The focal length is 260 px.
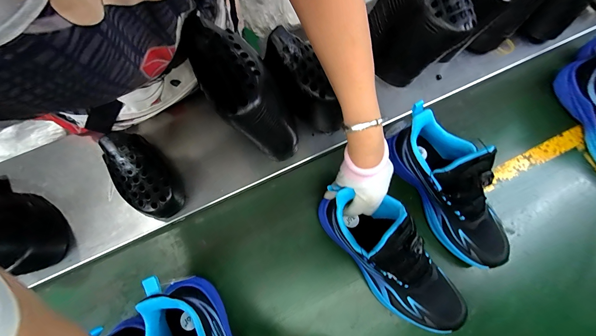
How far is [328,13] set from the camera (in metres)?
0.243

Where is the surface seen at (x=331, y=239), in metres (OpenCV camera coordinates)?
(0.059, 0.124, 0.445)

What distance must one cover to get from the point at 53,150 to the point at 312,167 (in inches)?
18.74

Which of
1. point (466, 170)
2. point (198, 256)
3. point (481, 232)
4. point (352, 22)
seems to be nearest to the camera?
point (352, 22)

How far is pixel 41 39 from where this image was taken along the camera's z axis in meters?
0.144

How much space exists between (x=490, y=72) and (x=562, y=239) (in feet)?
1.071

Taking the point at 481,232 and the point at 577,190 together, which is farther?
the point at 577,190

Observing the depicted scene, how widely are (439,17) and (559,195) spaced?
0.382 m

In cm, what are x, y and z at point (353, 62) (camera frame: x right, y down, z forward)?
(5.8, -11.0, 26.6)

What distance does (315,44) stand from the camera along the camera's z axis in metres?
0.275

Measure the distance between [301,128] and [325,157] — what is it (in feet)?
0.230

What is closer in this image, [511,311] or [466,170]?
[466,170]

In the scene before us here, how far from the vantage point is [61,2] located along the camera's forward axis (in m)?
0.144

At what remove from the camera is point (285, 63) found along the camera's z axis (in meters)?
0.377

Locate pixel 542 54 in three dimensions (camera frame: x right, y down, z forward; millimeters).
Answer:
(508, -235, 531)

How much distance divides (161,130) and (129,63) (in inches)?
12.43

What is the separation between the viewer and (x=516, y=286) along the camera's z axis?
0.415 m

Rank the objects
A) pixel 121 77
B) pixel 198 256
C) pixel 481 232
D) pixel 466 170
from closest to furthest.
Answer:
pixel 121 77 < pixel 466 170 < pixel 481 232 < pixel 198 256

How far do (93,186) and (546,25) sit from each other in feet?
3.103

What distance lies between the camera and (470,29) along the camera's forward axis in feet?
1.244

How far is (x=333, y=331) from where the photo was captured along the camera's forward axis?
402 mm

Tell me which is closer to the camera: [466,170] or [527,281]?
[466,170]

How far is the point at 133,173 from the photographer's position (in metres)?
0.395
